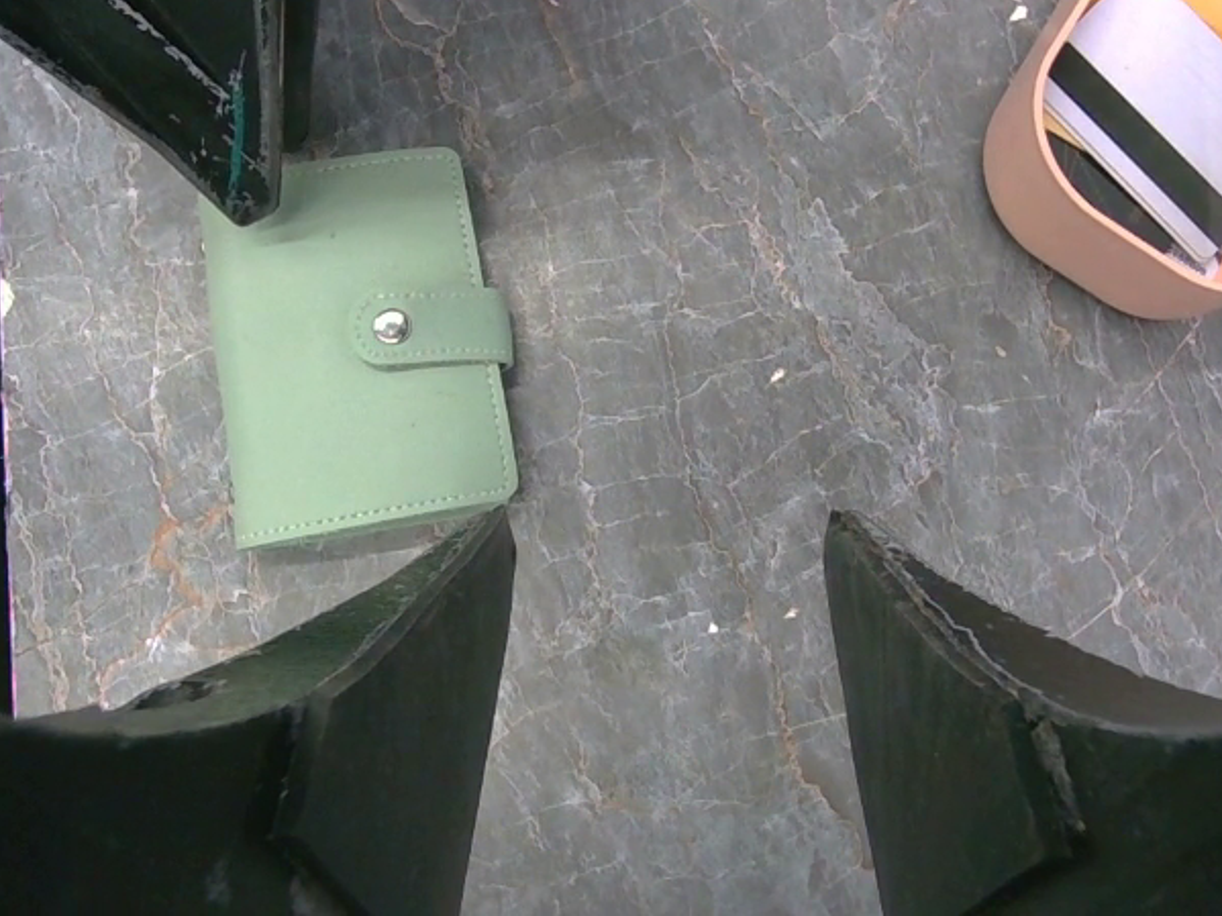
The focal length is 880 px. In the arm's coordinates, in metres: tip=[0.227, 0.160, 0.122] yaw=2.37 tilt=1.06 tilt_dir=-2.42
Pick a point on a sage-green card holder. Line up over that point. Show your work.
Sage-green card holder: at (360, 319)
Where the gripper would land: (617, 550)
Error right in the picture ~ -0.073 m
Error up in the picture ~ 0.061 m
Picture right, in the arm's axes = (cos(yaw), sin(yaw)) = (cos(2.37), sin(2.37)) = (-0.717, 0.697)
Picture up, in the arm's axes = (-sin(yaw), cos(yaw)) = (-0.697, -0.717)
Move = error right * picture right + error up * picture up = -0.073 * (-0.717, 0.697) + 0.061 * (-0.697, -0.717) = (0.010, -0.095) m
Target = tip + move = (0.227, 0.160) + (0.010, -0.095) = (0.237, 0.065) m
Distance to move = sqrt(0.010**2 + (-0.095)**2) = 0.096 m
Lined up to begin with (within 0.02 m)? 0.096 >= 0.02, so no
